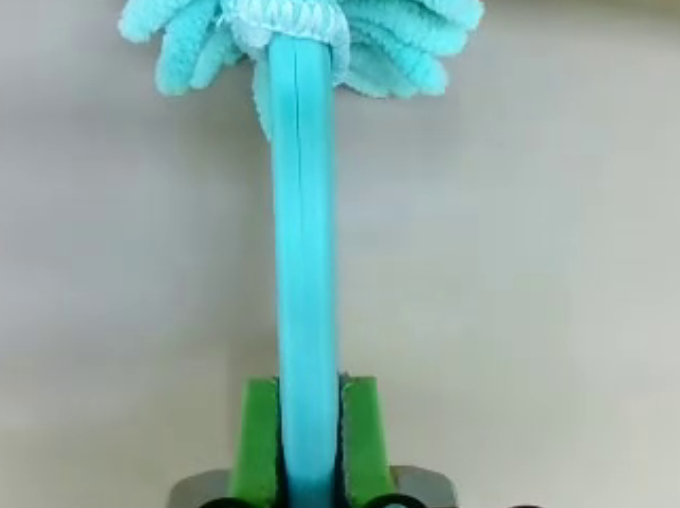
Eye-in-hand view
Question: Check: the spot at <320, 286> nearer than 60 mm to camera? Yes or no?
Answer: no

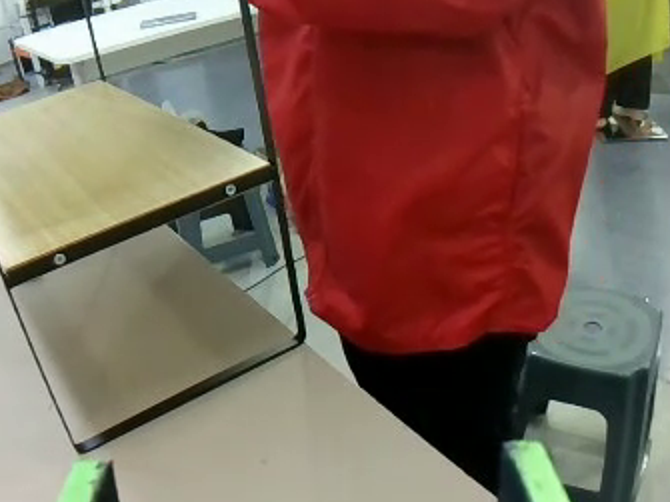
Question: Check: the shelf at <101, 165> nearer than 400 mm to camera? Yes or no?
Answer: no

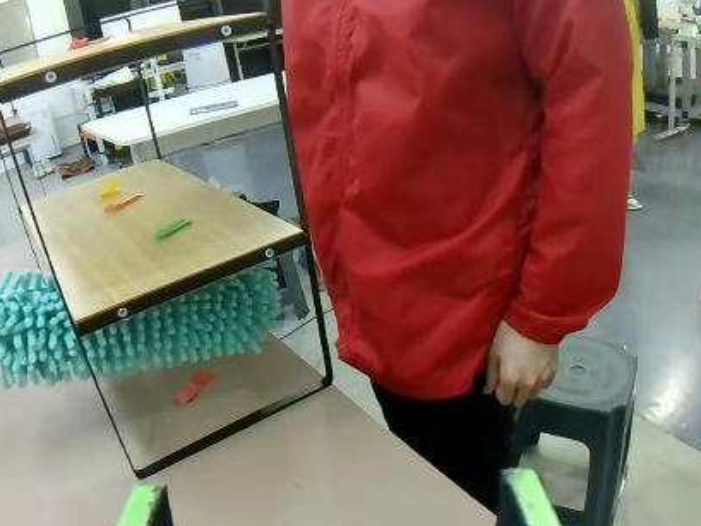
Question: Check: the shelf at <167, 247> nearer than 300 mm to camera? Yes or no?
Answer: no

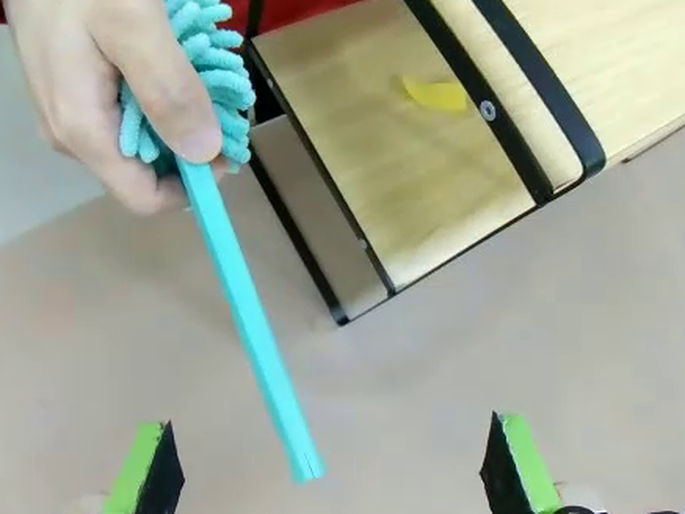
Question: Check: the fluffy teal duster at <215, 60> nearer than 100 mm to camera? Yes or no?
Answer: no

